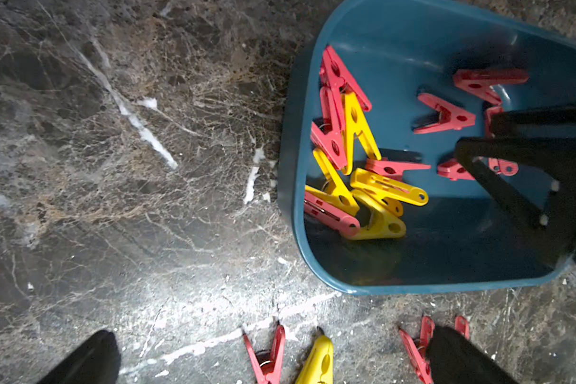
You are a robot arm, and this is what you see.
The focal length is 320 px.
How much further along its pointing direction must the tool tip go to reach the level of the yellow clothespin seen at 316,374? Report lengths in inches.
3.4 inches
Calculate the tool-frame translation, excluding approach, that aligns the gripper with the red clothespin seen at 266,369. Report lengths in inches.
0.1 inches left, 5.9 inches down
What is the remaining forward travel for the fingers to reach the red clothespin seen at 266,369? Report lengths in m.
0.085 meters
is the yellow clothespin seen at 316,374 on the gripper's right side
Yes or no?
yes
